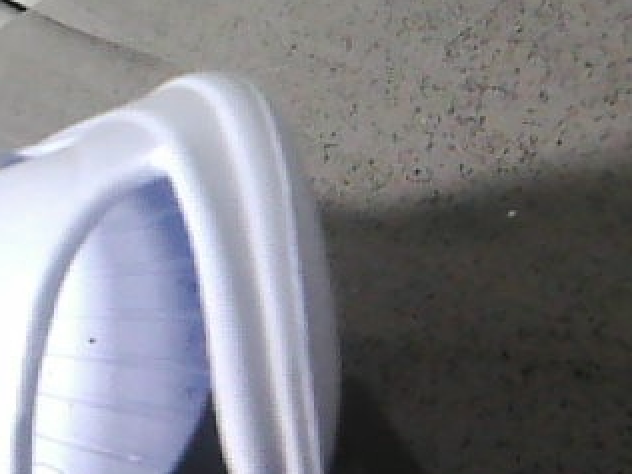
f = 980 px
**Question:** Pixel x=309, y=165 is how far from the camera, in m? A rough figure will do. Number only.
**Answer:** 0.42

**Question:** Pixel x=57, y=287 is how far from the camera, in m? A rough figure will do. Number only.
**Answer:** 0.12

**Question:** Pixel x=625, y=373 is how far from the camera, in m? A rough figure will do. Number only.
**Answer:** 0.26

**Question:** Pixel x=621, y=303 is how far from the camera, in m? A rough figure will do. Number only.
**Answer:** 0.27

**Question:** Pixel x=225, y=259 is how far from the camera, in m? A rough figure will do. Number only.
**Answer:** 0.10

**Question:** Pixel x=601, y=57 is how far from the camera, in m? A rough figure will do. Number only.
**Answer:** 0.30

